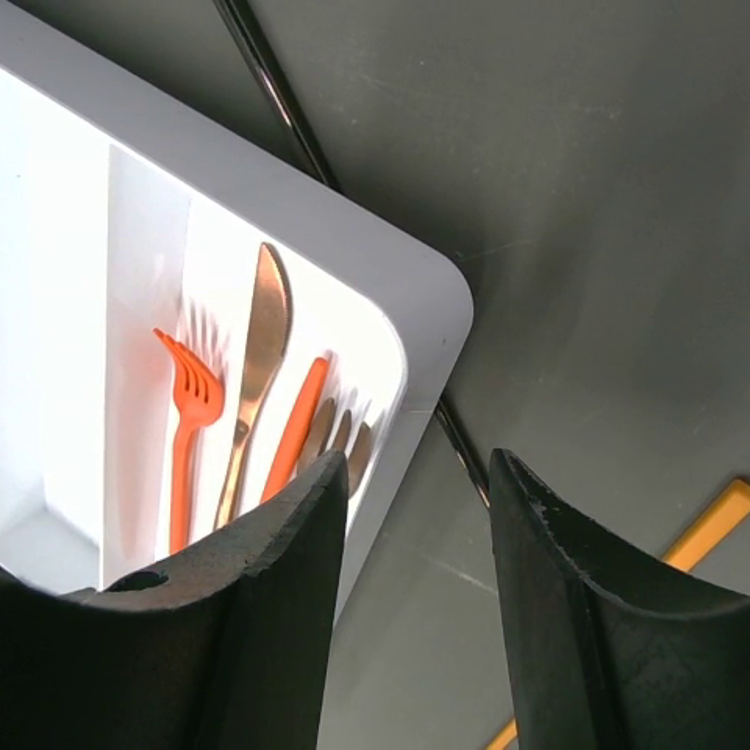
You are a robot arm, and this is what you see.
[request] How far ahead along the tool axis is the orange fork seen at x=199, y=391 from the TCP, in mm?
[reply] 64 mm
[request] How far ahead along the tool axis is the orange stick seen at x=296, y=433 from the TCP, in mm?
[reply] 42 mm
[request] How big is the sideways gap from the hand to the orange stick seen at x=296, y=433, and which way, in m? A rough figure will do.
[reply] 0.04 m to the left
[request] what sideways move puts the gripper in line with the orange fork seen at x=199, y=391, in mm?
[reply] 84 mm to the left
